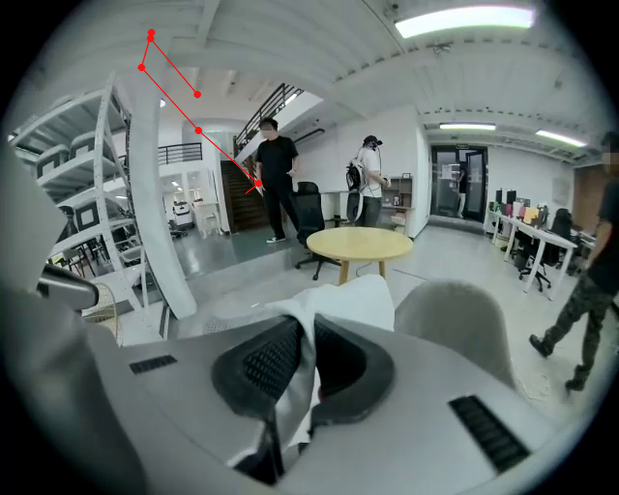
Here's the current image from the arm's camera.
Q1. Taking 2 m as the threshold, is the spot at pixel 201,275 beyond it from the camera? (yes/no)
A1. no

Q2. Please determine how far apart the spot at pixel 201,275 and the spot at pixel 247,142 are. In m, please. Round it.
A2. ~5.9 m

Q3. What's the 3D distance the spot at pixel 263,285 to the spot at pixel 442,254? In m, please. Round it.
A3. ~2.9 m

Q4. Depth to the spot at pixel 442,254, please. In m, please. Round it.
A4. ~2.0 m

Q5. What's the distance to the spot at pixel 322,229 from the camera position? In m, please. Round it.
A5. ~2.0 m

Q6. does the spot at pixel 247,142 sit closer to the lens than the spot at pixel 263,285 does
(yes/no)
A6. no

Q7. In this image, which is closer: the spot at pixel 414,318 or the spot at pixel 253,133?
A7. the spot at pixel 414,318

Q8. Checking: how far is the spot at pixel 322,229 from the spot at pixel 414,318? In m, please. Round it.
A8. ~1.8 m

